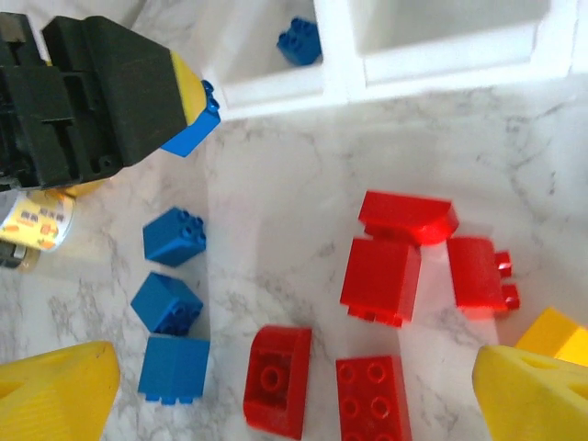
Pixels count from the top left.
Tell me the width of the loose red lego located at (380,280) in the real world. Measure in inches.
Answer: 1.6 inches
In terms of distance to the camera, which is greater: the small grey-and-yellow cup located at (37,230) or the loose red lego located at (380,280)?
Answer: the small grey-and-yellow cup
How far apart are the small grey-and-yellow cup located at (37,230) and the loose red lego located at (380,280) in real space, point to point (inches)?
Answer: 15.8 inches
